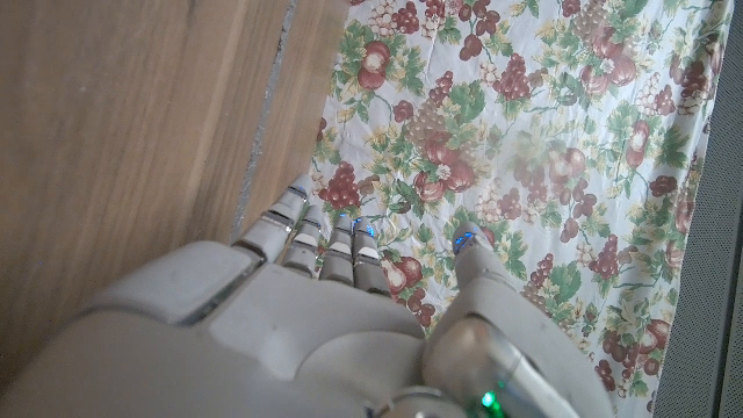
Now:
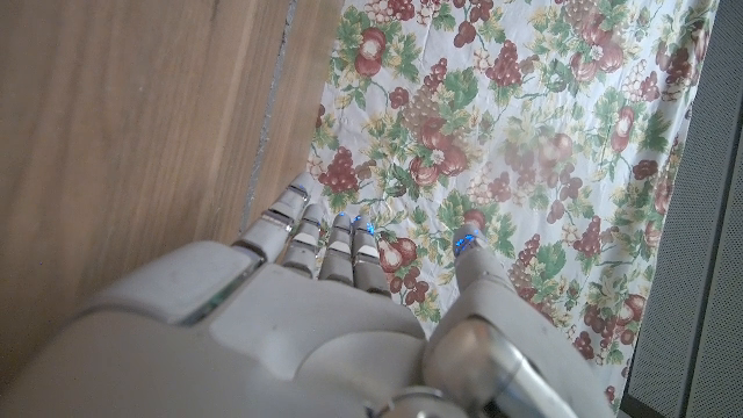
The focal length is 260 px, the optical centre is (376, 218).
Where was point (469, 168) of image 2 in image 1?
[477, 184]
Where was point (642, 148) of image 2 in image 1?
[659, 163]
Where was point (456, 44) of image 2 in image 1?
[462, 57]
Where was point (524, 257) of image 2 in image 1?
[536, 278]
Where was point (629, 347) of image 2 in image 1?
[654, 378]
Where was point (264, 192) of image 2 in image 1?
[256, 210]
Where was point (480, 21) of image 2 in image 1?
[486, 34]
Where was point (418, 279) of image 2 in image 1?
[423, 301]
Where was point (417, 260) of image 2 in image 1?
[422, 281]
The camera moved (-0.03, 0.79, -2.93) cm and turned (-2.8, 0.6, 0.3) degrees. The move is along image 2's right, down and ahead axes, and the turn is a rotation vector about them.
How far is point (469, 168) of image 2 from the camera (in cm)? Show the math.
Match in image 1: (477, 184)
Lens distortion: small
Corrected for the turn = (477, 184) rotated by (2.8, -0.6, -0.3) degrees = (474, 171)
Parallax in x = 474 - 469 = 5 px, too small to triangulate
Depth ≈ 57.5 cm
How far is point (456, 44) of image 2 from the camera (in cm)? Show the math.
Match in image 1: (462, 57)
Lens distortion: small, but non-square pixels can throw off triangulation
Depth ≈ 55.8 cm
